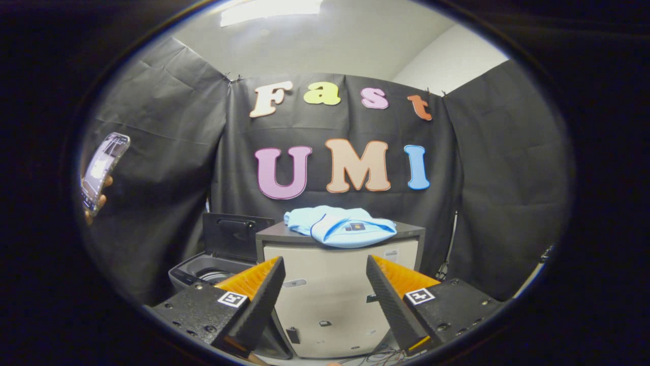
Behind the cabinet seen at (335, 300), at a greater camera distance, sits the spot at (300, 117), by 0.527 m.
In camera coordinates, the dark grey washing machine seen at (213, 267) has a depth of 0.492 m.
The distance from the camera to the spot at (359, 218) comes out to 0.353 m.
Between the spot at (358, 295) and the spot at (464, 238), the one closer to the camera is the spot at (358, 295).
The spot at (315, 310) is at a depth of 0.295 m.
The depth at the spot at (439, 187) is 0.851 m.
The distance from the camera to the spot at (370, 157) is 0.822 m.
